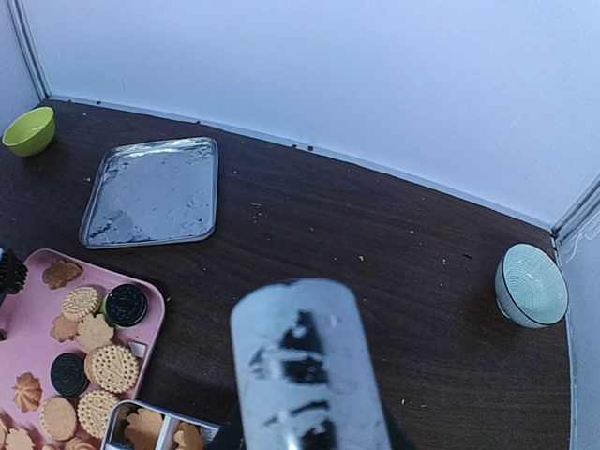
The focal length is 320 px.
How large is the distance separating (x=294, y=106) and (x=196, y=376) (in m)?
0.39

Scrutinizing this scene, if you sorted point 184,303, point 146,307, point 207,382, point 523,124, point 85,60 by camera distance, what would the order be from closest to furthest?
point 207,382
point 146,307
point 184,303
point 523,124
point 85,60

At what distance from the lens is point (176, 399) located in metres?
0.25

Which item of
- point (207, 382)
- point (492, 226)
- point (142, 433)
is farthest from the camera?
point (492, 226)

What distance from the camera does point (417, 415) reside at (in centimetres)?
26.3

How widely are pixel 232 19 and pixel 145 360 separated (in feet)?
1.44

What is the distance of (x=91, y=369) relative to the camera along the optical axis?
23.7 centimetres

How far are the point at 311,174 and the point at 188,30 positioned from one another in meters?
0.30

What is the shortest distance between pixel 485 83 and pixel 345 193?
249 mm

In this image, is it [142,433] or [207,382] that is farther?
[207,382]

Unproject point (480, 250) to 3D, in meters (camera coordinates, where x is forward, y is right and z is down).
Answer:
(0.400, 0.247, 0.040)

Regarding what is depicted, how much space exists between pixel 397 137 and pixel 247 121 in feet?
0.81

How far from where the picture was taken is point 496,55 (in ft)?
1.03

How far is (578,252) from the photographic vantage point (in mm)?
418

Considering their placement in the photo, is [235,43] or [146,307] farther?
[235,43]

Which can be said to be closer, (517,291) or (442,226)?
(517,291)

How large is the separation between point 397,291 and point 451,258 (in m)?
0.10

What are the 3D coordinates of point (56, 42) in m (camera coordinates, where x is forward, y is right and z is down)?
(0.458, -0.530, -0.384)

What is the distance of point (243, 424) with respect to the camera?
0.06 m

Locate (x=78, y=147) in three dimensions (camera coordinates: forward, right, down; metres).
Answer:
(0.447, -0.395, -0.130)

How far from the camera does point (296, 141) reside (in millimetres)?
517

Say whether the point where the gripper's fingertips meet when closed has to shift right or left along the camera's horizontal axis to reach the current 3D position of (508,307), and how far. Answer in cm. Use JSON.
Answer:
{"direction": "right", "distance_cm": 22.6}

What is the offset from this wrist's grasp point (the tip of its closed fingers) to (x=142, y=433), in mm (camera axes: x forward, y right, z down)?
(116, -141, 128)

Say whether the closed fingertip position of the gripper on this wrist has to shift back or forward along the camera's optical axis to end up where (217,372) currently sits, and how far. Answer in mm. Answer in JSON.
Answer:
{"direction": "forward", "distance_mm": 182}

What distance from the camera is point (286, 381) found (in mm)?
62

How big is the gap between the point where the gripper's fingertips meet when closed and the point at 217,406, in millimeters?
215

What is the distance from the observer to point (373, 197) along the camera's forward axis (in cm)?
43.8
